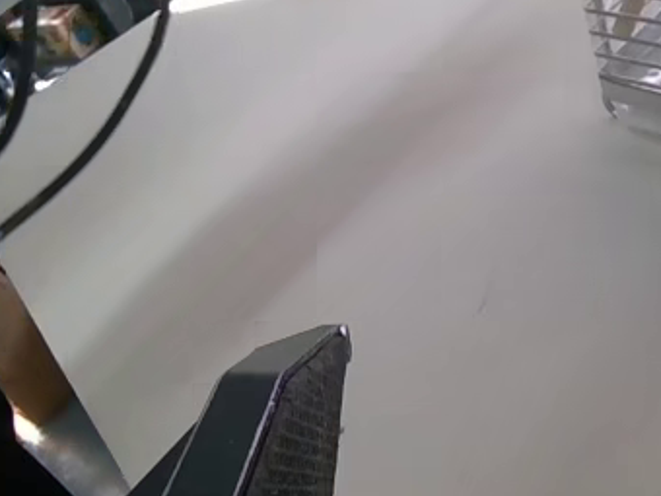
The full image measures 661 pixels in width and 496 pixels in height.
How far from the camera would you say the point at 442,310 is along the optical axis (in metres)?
0.295

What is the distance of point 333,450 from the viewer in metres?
0.093

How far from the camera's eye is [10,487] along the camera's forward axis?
75.1 centimetres

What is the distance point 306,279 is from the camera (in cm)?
34.8

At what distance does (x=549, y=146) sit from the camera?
0.337 metres

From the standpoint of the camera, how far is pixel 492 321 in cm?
27.9

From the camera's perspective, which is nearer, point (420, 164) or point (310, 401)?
point (310, 401)

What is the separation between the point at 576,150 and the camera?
0.327m

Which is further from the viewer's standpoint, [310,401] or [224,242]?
[224,242]

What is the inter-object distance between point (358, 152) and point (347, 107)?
48 millimetres

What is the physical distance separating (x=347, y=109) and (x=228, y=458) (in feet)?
1.255

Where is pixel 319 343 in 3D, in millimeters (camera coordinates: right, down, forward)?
(-1, 11, 91)

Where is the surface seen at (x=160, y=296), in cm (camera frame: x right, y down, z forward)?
(-8.2, 2.4, 38.8)

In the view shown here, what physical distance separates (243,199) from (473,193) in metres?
0.134

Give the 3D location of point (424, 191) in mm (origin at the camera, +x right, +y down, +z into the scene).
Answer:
(44, -26, 355)

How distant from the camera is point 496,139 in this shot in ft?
1.176

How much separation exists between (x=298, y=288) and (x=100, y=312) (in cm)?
11.7

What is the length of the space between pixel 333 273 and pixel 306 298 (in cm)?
1.7

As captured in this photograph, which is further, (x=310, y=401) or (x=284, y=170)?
(x=284, y=170)

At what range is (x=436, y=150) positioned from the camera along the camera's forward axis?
14.71 inches

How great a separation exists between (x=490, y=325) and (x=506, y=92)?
152 millimetres
